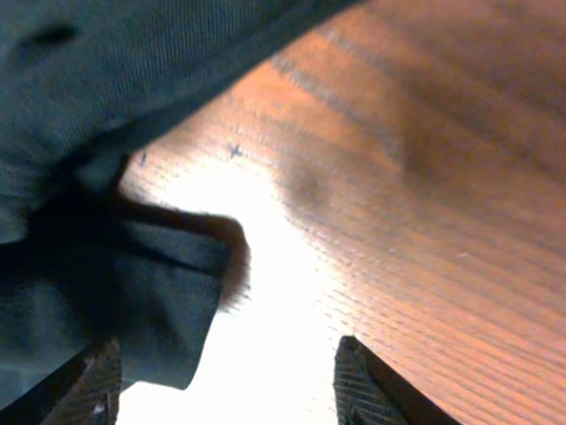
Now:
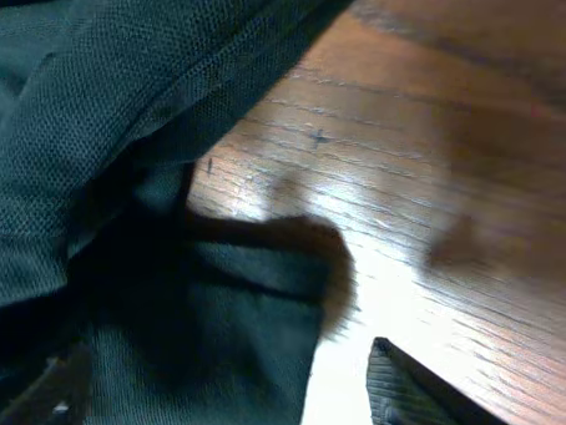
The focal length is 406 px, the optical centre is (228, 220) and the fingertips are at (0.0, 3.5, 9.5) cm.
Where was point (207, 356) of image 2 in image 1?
[126, 312]
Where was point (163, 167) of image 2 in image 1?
[107, 155]
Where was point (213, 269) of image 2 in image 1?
[137, 243]
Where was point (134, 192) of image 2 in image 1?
[76, 172]
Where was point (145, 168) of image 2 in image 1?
[92, 154]
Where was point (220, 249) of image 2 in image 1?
[144, 228]
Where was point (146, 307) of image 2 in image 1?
[77, 269]
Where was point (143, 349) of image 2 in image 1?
[73, 301]
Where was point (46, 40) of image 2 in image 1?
[10, 25]
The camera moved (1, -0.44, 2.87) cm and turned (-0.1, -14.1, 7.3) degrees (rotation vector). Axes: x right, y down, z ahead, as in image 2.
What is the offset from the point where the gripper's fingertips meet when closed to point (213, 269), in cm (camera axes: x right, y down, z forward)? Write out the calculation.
Match in image 1: (137, 243)
Lens distortion: small
With the camera's turn undone = (137, 243) rotated by (0.1, 14.1, -7.3) degrees = (242, 247)
Disparity in x = 242 - 213 = 29 px
Pixels from centre = 242 - 228 = 14 px
Depth = (focal length · move right - pixels from centre · move ahead) / disparity = (406 · 1 - 14 · 2.87) / 29 = (406 - 40.18) / 29 = 365.82 / 29 = 12.6 cm
Right of the camera = (x - centre x) · depth / focal length = (213 - 228) · 12.6 / 406 = -0.5 cm
Down from the camera = (y - centre y) · depth / focal length = (269 - 220) · 12.6 / 406 = 1.5 cm
Offset = (right, down, depth) - fingertips = (-0.5, 1.5, 12.6) - (0.0, 3.5, 9.5) = (-0.5, -2.0, 3.1) cm
Between the fingers? no
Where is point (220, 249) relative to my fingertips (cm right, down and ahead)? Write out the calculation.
Match in image 1: (144, 228)
Lens distortion: small
With the camera's turn undone = (144, 228) rotated by (0.1, 14.1, -7.3) degrees = (246, 231)
Disparity in x = 246 - 220 = 26 px
Pixels from centre = 246 - 228 = 18 px
Depth = (focal length · move right - pixels from centre · move ahead) / disparity = (406 · 1 - 18 · 2.87) / 26 = (406 - 51.66) / 26 = 354.34 / 26 = 13.6 cm
Right of the camera = (x - centre x) · depth / focal length = (220 - 228) · 13.6 / 406 = -0.3 cm
Down from the camera = (y - centre y) · depth / focal length = (249 - 220) · 13.6 / 406 = 1.0 cm
Offset = (right, down, depth) - fingertips = (-0.3, 1.0, 13.6) - (0.0, 3.5, 9.5) = (-0.3, -2.5, 4.1) cm
Between the fingers? no
